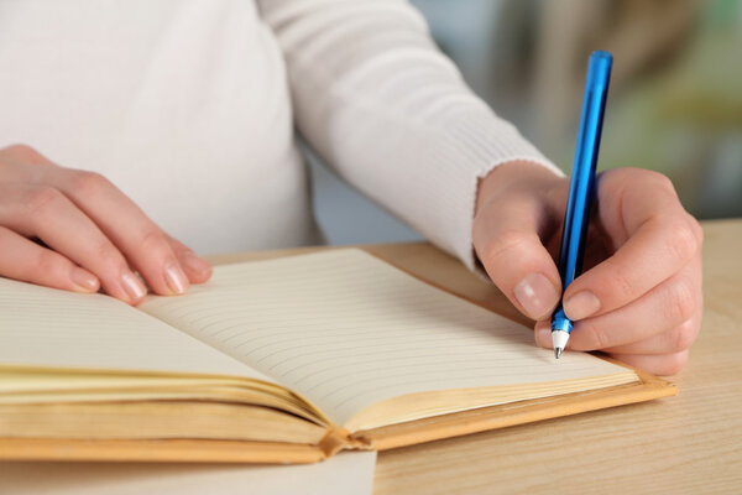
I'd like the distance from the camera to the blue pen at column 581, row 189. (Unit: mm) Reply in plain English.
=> 526 millimeters or so.
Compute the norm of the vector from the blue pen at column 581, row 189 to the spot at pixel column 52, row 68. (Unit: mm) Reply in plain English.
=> 381 millimeters
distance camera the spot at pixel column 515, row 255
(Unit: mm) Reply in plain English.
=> About 520 millimeters from the camera.
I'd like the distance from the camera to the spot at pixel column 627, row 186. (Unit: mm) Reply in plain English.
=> I'd say 553 millimeters.
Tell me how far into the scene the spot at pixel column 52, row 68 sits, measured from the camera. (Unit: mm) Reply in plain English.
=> That's 759 millimeters.
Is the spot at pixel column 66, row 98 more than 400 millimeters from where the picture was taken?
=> Yes
